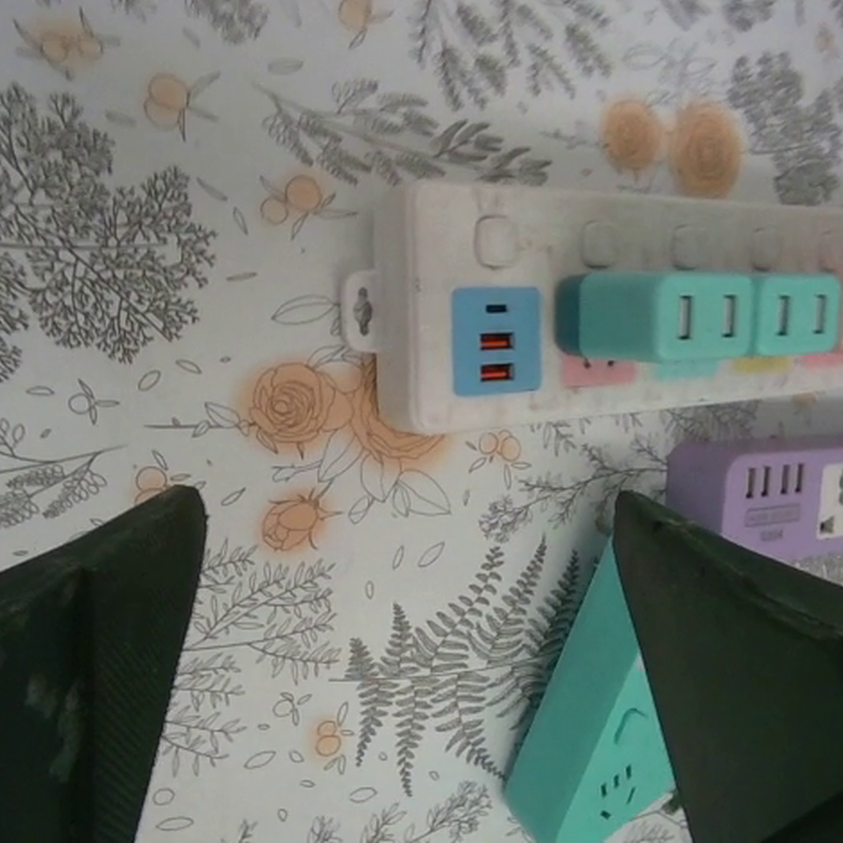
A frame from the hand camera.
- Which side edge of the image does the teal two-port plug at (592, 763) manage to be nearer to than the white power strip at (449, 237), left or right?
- right
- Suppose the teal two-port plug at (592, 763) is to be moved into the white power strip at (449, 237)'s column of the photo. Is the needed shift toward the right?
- no
